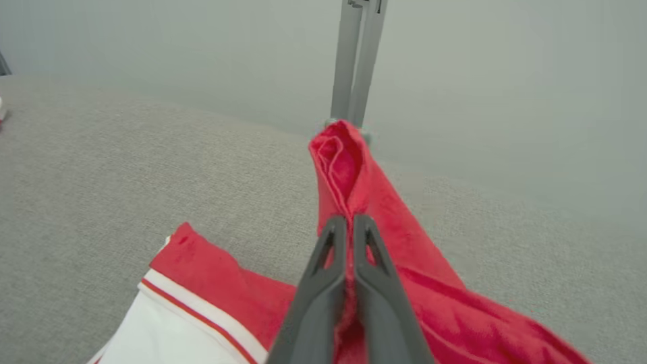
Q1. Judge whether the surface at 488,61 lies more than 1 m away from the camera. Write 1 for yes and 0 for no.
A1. 0

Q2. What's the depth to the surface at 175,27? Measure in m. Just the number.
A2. 0.745

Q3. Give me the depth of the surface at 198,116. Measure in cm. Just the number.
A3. 48.3

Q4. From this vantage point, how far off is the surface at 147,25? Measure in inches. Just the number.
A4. 30.1

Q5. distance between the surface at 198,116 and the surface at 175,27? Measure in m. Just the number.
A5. 0.384

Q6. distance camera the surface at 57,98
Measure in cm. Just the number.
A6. 47.6

